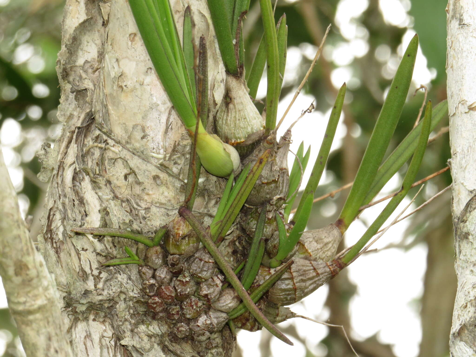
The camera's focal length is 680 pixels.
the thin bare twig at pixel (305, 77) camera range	39 centimetres
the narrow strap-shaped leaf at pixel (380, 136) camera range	39 centimetres
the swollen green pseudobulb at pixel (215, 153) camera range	36 centimetres
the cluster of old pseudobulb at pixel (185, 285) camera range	37 centimetres
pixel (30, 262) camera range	28 centimetres
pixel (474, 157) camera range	34 centimetres
